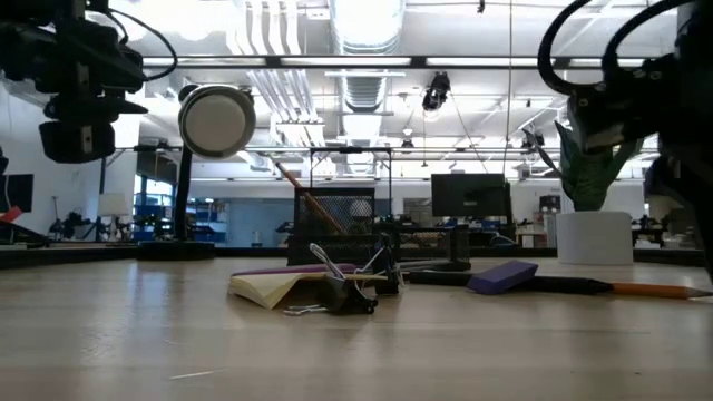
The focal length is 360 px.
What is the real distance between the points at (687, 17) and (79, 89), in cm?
50.2
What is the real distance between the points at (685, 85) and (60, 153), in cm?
51.2
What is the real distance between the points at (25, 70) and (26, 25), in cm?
5.1
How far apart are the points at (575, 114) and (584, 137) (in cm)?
1.6
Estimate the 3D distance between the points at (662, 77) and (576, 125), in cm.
4.7
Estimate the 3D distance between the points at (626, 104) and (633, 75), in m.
0.02
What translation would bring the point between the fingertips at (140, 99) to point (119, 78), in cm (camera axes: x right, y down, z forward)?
-1.3, -1.6, -1.2
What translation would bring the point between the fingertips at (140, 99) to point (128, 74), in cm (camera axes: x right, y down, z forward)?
-0.7, -2.2, -0.8
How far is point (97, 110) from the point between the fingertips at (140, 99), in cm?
4.3
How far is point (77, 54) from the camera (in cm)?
32.9
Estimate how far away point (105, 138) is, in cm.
41.7
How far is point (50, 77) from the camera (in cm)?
36.0
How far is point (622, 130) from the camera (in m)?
0.23
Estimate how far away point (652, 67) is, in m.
0.20
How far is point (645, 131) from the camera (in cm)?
23.7
